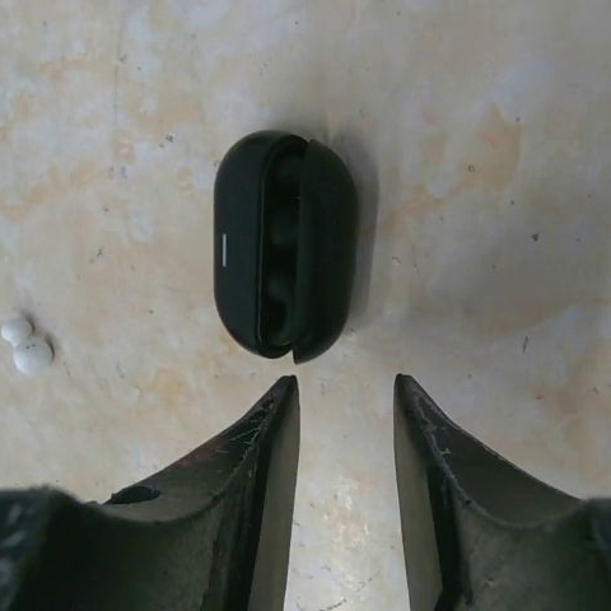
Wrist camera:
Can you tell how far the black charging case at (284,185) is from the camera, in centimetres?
14.6 centimetres

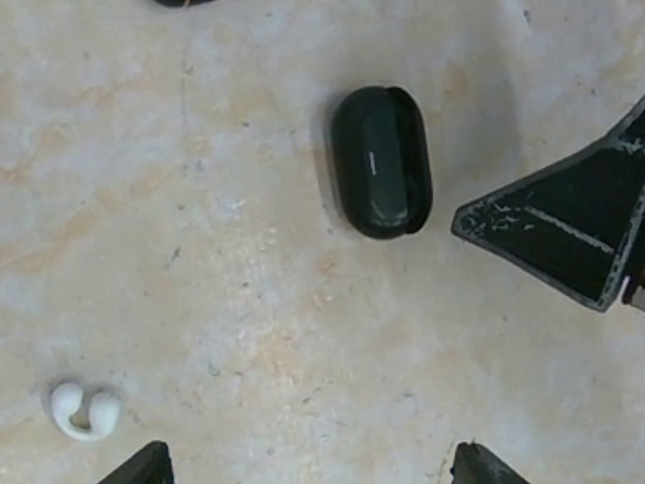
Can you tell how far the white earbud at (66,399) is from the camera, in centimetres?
31.4 centimetres

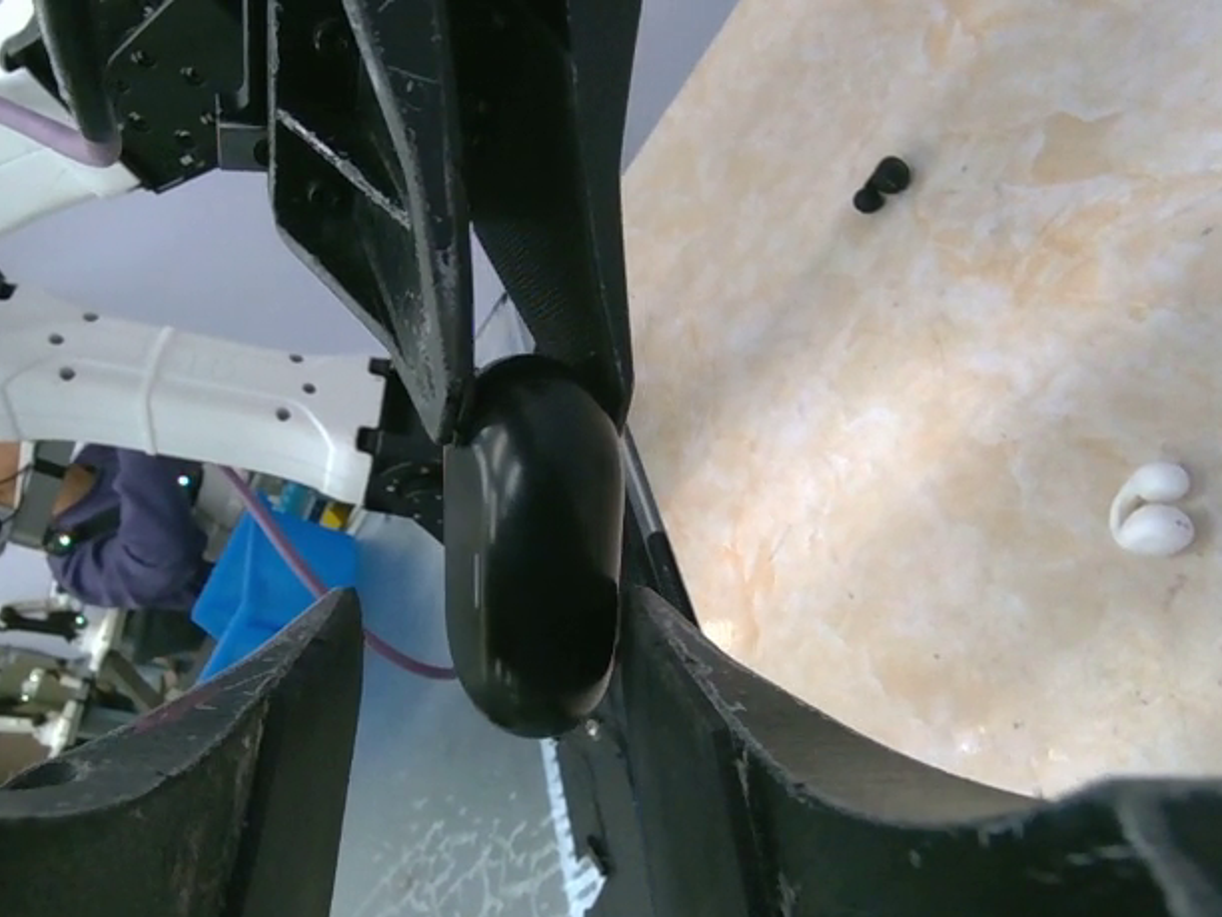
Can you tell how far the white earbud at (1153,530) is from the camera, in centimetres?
24.2 centimetres

